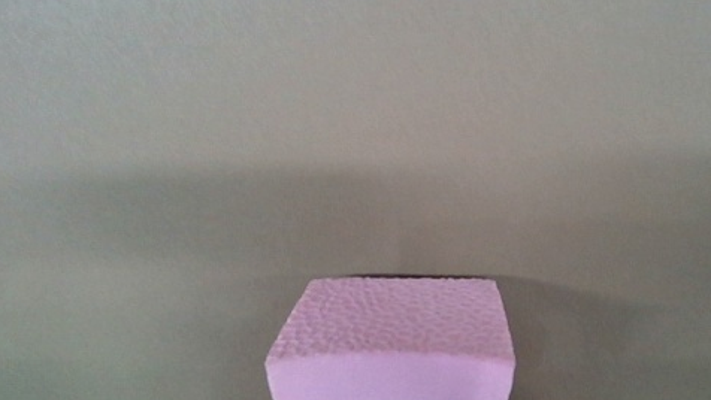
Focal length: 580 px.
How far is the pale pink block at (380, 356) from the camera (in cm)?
14.0
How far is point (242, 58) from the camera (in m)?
0.181
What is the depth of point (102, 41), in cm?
18.3
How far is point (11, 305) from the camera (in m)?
0.220
